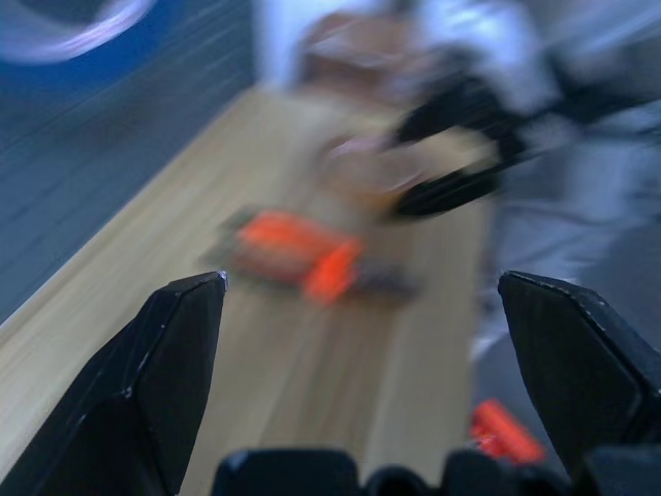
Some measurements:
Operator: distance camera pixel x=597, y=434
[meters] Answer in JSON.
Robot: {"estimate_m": 0.067}
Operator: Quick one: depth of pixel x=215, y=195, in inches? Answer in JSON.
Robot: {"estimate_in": 13.7}
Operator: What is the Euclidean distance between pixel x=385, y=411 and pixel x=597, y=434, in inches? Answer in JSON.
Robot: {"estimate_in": 7.4}
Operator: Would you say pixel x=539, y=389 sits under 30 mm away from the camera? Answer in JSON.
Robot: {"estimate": false}
